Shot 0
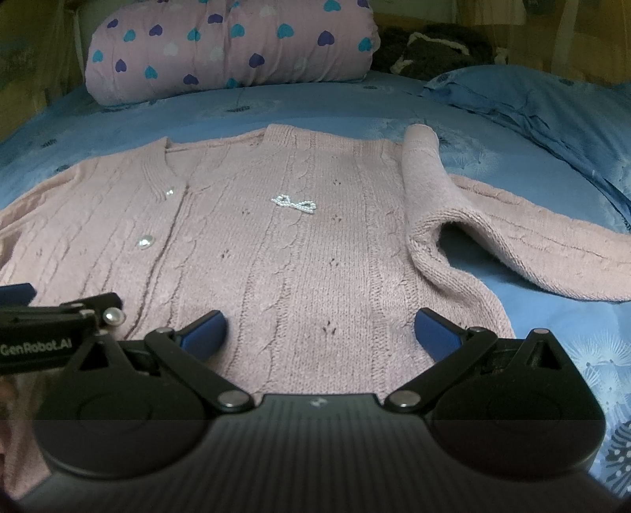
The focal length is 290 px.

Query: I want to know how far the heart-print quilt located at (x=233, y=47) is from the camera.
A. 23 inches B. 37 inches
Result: A.
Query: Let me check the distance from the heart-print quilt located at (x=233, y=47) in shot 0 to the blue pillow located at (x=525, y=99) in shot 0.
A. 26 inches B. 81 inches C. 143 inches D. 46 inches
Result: A.
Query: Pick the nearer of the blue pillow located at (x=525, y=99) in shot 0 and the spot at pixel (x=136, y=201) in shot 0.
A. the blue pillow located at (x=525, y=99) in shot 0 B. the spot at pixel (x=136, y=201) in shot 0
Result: B.
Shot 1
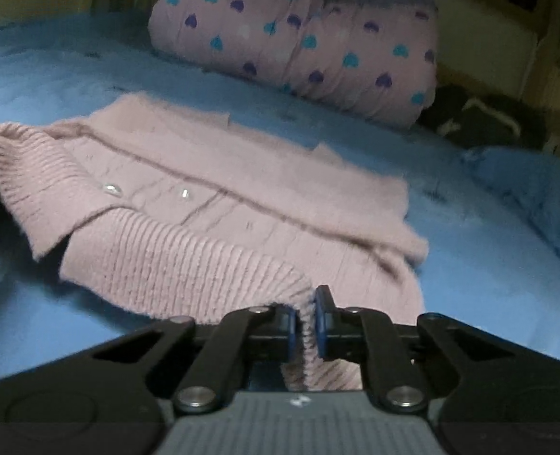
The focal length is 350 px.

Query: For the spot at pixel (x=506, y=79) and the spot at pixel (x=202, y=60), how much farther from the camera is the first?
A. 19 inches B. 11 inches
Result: B.
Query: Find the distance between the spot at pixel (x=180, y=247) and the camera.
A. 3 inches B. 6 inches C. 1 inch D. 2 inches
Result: B.
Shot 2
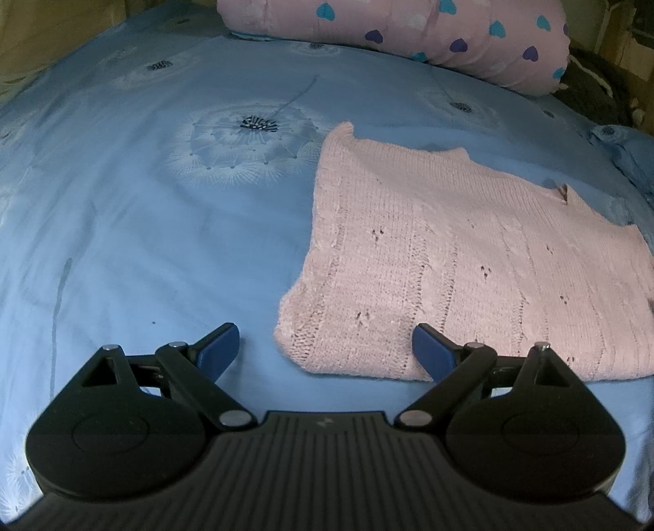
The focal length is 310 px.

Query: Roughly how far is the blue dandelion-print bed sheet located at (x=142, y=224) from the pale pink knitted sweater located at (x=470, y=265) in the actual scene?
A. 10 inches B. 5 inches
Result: A.
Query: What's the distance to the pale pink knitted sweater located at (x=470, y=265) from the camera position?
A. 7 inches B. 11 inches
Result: A.
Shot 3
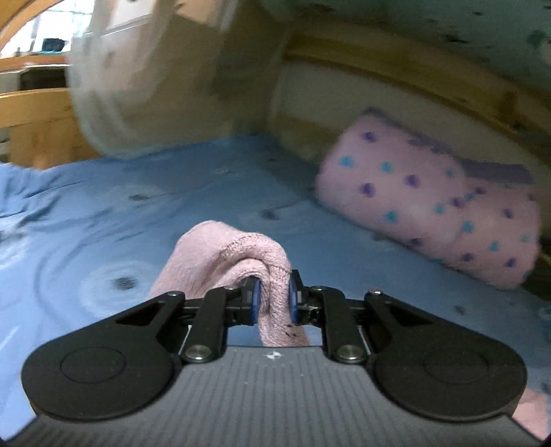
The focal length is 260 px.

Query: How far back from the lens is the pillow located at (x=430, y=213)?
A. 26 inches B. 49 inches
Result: A.
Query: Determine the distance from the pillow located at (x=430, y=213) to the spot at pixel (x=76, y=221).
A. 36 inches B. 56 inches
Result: A.
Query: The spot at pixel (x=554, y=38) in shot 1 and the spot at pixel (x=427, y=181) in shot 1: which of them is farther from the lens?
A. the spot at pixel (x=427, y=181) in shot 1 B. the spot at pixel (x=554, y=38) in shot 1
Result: B.
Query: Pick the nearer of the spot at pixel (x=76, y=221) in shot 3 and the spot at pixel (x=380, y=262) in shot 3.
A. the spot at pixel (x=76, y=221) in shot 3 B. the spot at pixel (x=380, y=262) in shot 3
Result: A.
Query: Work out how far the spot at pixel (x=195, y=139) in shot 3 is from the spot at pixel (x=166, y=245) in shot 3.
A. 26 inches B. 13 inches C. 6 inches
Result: A.
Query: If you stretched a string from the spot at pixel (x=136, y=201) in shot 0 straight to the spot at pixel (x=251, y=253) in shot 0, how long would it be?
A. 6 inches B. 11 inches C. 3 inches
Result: A.
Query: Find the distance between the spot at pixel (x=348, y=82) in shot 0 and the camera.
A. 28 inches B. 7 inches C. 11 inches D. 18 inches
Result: A.
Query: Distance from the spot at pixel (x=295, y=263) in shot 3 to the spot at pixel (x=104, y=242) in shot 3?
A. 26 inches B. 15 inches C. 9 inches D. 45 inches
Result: B.
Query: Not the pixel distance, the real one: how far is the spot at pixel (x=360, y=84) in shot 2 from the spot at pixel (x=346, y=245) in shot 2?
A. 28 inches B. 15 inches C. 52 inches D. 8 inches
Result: B.
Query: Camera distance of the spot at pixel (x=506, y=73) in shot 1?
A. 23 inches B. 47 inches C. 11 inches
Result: B.
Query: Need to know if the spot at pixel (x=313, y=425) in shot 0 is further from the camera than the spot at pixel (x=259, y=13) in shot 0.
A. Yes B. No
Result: B.
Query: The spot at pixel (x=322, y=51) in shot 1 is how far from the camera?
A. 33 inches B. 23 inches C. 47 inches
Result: A.
